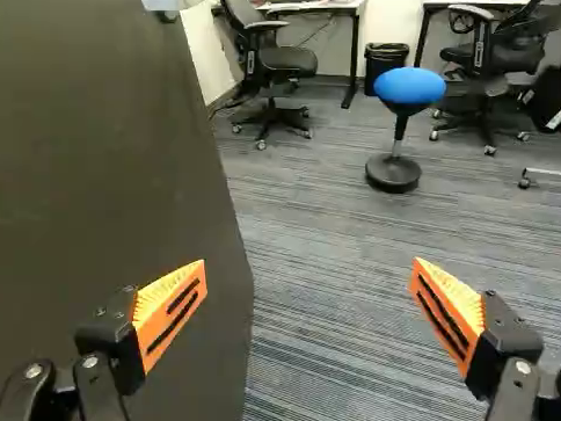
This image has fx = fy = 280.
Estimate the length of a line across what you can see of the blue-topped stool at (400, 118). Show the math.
Real span ~ 60.9 cm
Edges: (380, 188), (415, 67)
Span in pixels = sqrt((415 - 380)**2 + (188 - 67)**2) = 126 px
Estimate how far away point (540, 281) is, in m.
1.12
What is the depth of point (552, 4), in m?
1.36
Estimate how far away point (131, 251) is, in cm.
34.4
